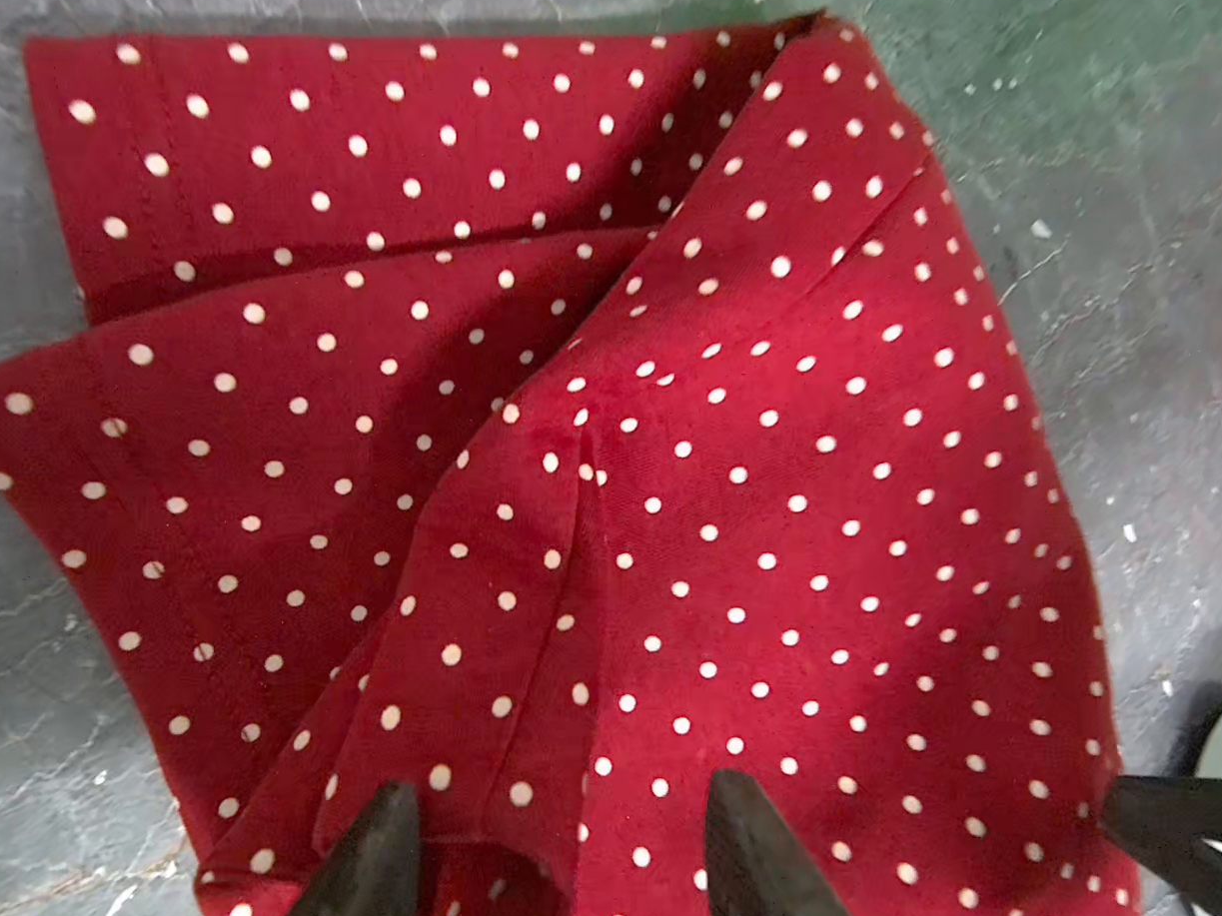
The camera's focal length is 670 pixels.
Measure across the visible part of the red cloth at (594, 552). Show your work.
True size ≈ 20.8 cm
Edges: (65, 567), (1081, 540)
Apparent size = √((1081 − 65)² + (567 − 540)²) = 1016 px
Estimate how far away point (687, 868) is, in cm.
13.1
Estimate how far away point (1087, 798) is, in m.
0.14
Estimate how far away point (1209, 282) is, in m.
0.26
